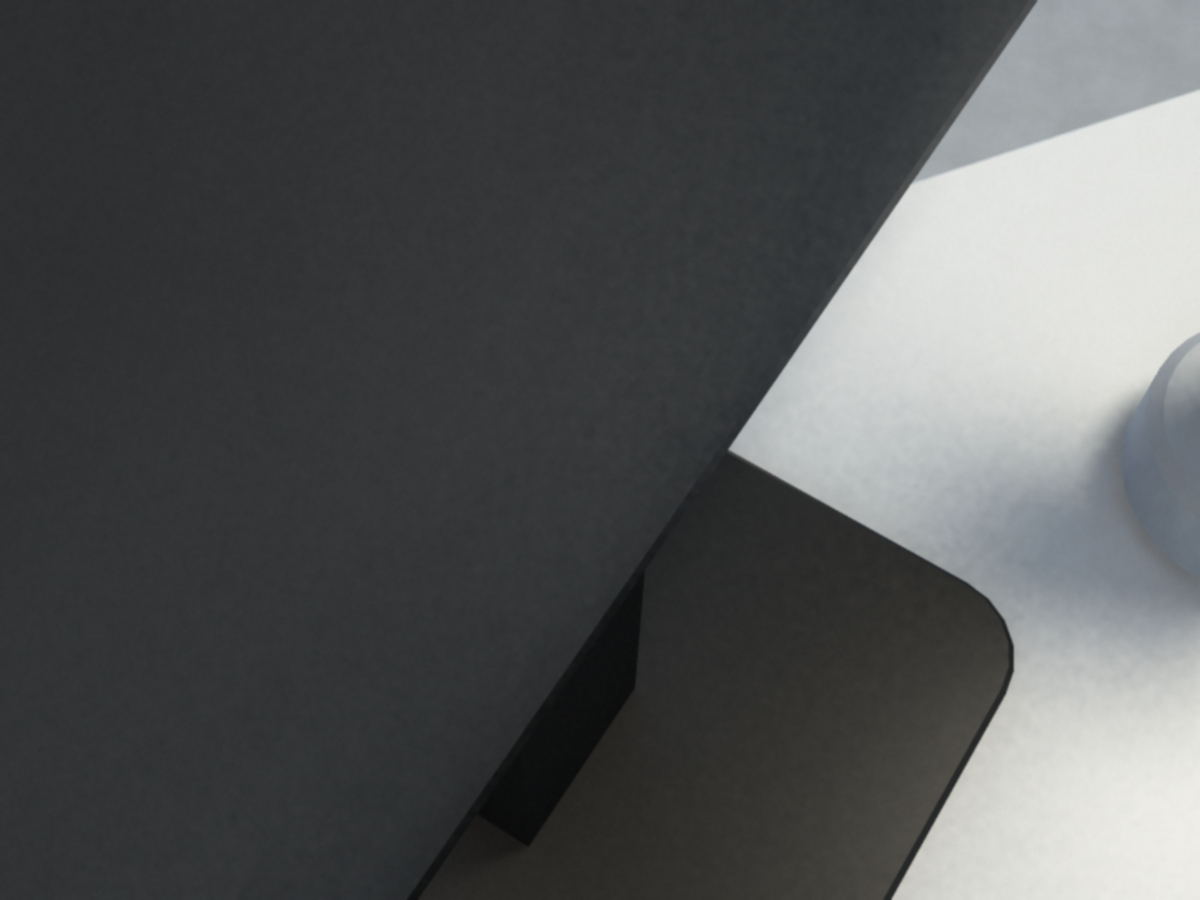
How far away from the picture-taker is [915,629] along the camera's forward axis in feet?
1.664

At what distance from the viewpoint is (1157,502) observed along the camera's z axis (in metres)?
0.517

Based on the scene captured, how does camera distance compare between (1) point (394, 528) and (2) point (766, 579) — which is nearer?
(1) point (394, 528)

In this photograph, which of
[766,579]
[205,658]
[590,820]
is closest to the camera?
[205,658]

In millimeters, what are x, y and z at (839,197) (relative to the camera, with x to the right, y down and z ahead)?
(49, -52, 358)

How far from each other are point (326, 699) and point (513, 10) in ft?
0.327

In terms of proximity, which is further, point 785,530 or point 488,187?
point 785,530

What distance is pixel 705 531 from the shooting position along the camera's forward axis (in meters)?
0.521

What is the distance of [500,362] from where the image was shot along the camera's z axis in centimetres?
22.5

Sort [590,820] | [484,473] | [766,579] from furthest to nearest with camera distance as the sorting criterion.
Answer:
[766,579]
[590,820]
[484,473]

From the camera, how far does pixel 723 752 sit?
0.489m

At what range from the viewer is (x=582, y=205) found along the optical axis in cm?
22.2

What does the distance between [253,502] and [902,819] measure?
33.8cm

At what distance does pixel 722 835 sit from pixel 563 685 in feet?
0.443

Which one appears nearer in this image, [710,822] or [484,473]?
[484,473]

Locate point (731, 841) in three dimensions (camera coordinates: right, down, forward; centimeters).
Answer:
(3.6, 10.8, 47.7)

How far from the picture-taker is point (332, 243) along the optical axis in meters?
0.166

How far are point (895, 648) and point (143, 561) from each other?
36.7 centimetres

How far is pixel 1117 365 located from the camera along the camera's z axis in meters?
0.563

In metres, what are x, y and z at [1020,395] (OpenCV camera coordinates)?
(0.135, -0.017, 0.557)

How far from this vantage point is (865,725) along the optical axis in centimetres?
49.3

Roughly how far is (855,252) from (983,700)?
15.6 cm

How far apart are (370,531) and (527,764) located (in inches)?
8.46
